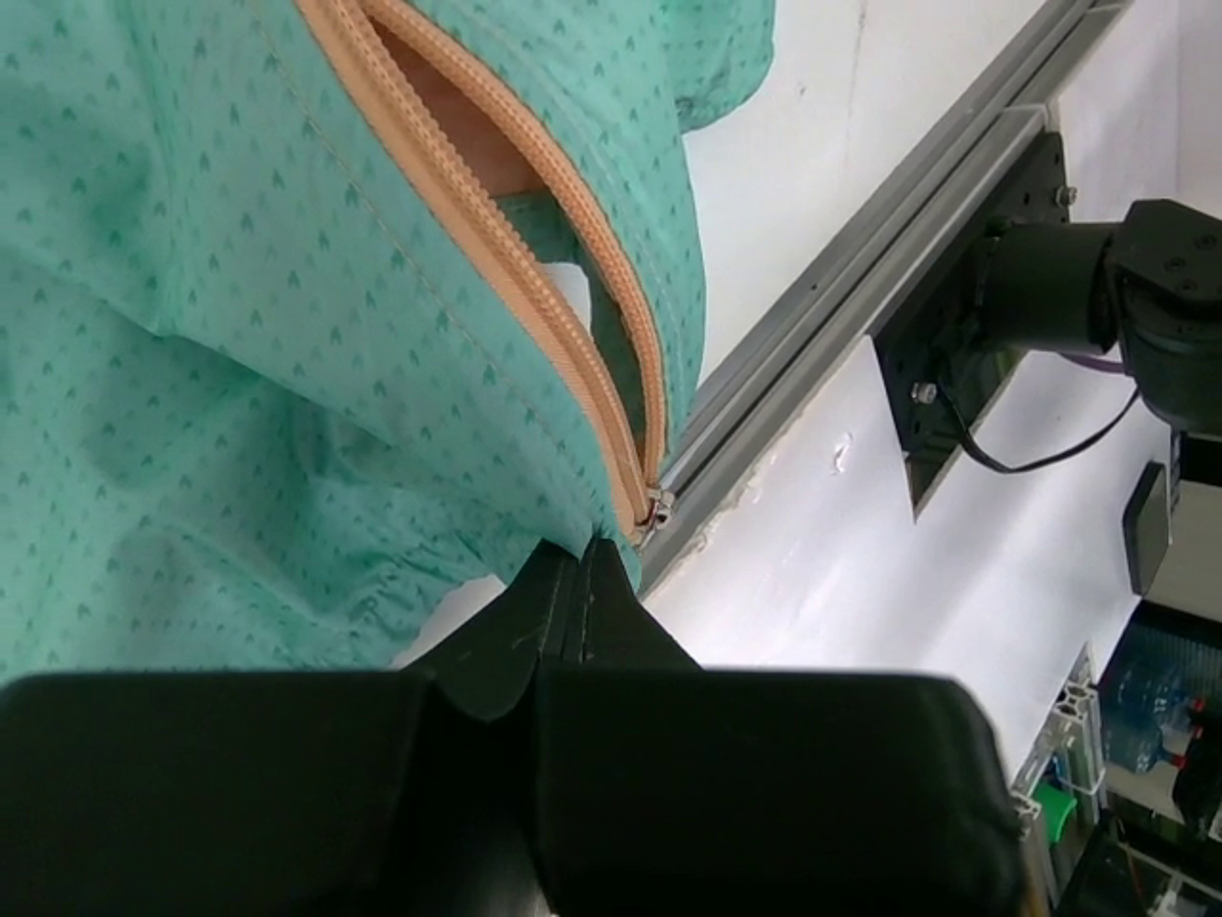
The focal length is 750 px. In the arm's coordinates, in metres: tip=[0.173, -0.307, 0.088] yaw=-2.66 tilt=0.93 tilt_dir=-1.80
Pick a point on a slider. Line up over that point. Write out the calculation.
Slider: at (655, 509)
Spot straight below the gripper: (409, 477)
Offset right in the picture: about 0.012 m
Offset up in the picture: about 0.007 m, ignoring height (the point only appears below the landing spot because of the viewpoint)
Picture right, in the arm's axes = (cos(yaw), sin(yaw)) = (cos(-2.66), sin(-2.66)) = (-0.886, -0.463)
Picture up, in the arm's axes = (-sin(yaw), cos(yaw)) = (0.463, -0.886)
Move = offset right * picture right + offset up * picture up = 0.012 * (-0.886, -0.463) + 0.007 * (0.463, -0.886) = (-0.007, -0.012) m
Target = tip + move = (0.173, -0.307) + (-0.007, -0.012) = (0.166, -0.319) m
Distance to move = sqrt((-0.007)^2 + (-0.012)^2) = 0.014 m
Lined up already (within 0.02 m)? 0.014 < 0.02, so yes
